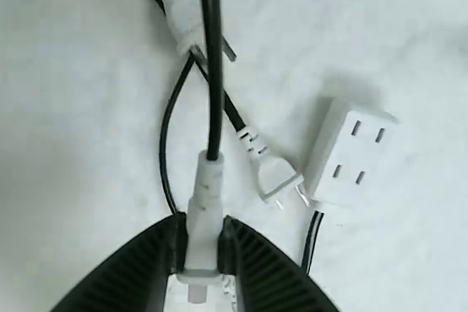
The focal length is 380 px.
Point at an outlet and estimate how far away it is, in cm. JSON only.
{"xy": [355, 135], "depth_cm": 17.9}
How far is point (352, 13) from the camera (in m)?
0.179
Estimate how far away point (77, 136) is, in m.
0.194
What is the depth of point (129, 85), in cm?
18.7
